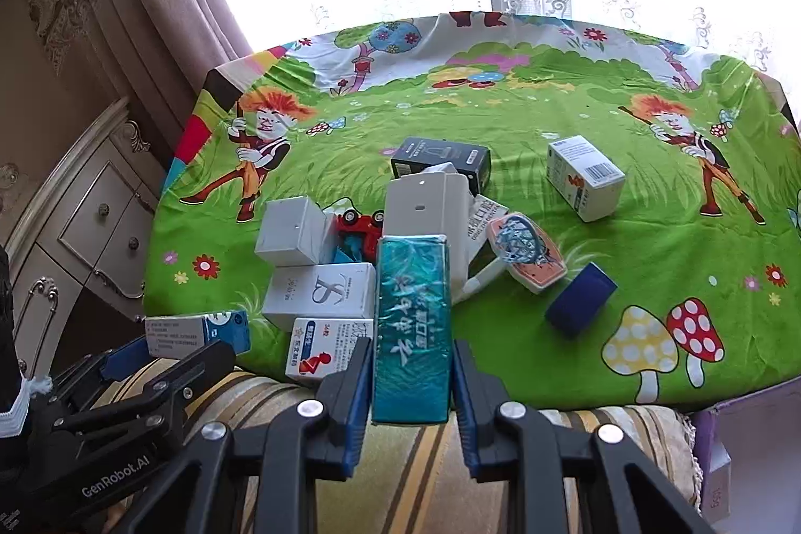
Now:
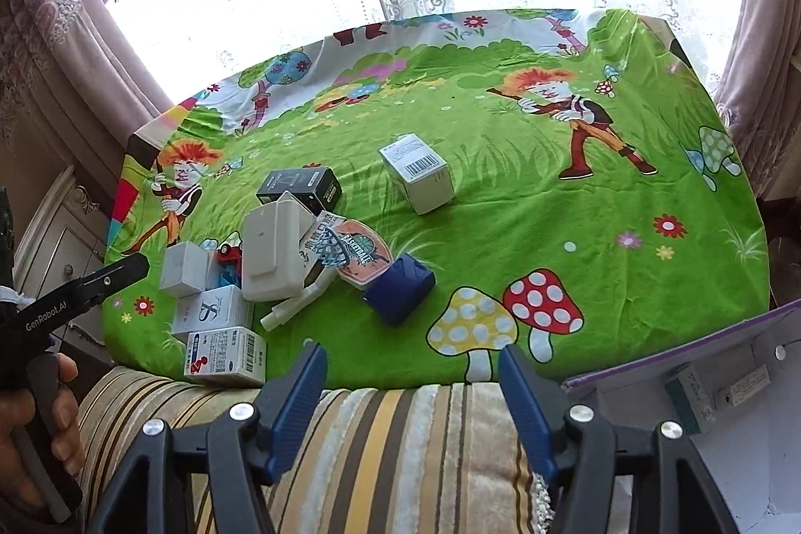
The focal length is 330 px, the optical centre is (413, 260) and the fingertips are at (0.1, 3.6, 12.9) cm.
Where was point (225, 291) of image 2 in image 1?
[357, 270]
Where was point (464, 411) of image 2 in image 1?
[660, 437]
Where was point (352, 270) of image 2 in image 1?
[529, 269]
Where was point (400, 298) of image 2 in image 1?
[591, 309]
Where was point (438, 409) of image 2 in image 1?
[642, 435]
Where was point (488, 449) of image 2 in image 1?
[682, 474]
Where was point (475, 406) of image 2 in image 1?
[665, 432]
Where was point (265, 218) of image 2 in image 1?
[428, 190]
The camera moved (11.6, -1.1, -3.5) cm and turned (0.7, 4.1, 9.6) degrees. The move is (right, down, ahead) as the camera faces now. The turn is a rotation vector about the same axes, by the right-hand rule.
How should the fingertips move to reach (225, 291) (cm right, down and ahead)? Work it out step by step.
In image 1: (357, 270)
Lens distortion: too large to triangulate
Estimated depth ≈ 26.2 cm
Right of the camera ≈ -17.0 cm
Down from the camera ≈ 2.8 cm
Offset = (right, down, depth) − fingertips = (-17.0, 2.8, 26.2) − (0.1, 3.6, 12.9) = (-17.1, -0.8, 13.3) cm
Would the fingertips close on that exact spot? no
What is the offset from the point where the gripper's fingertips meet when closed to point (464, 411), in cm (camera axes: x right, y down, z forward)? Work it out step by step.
In image 1: (660, 437)
Lens distortion: too large to triangulate
Estimated depth ≈ 17.6 cm
Right of the camera ≈ 3.0 cm
Down from the camera ≈ 8.8 cm
Offset = (right, down, depth) − fingertips = (3.0, 8.8, 17.6) − (0.1, 3.6, 12.9) = (2.9, 5.2, 4.7) cm
Would the fingertips close on that exact spot? no
